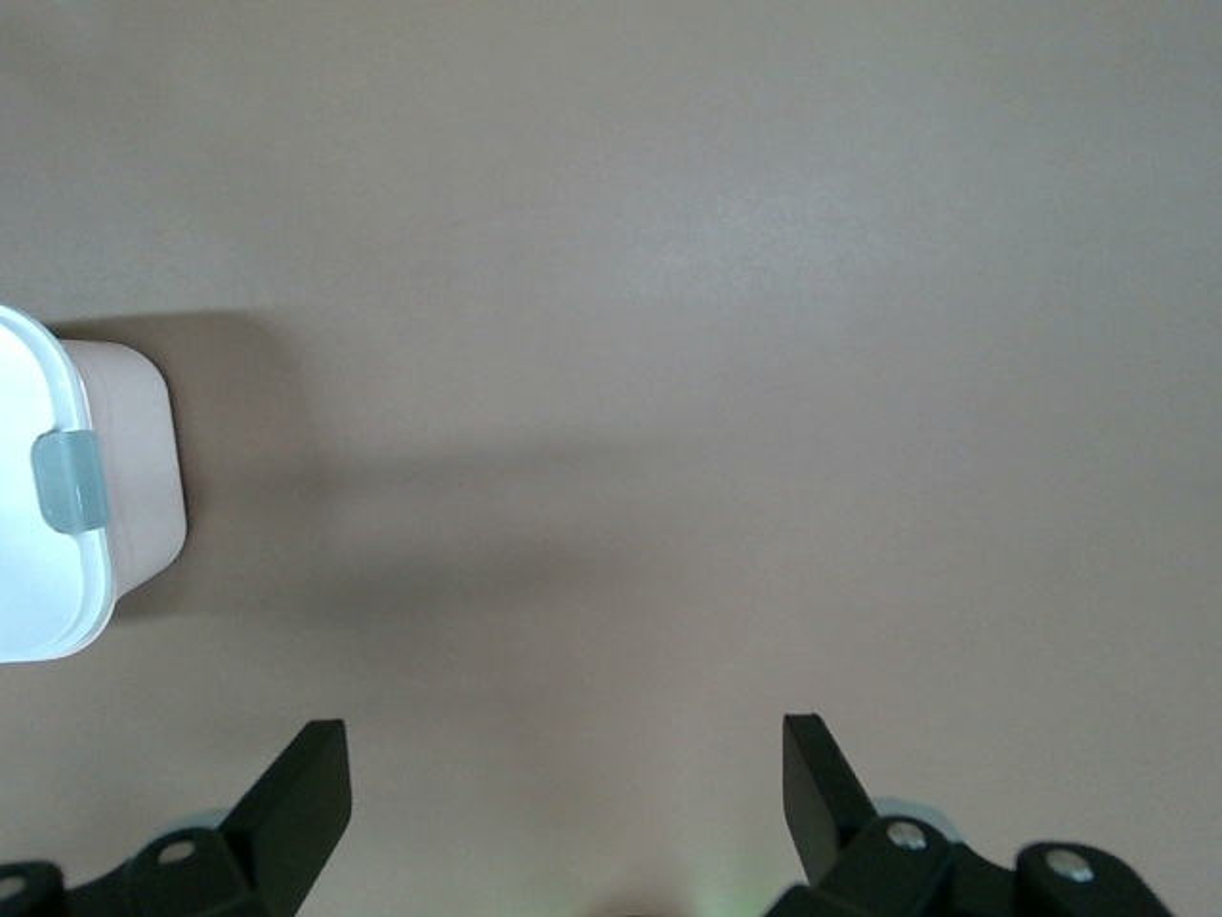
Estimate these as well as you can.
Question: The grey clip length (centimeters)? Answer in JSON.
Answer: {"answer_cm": 6.8}

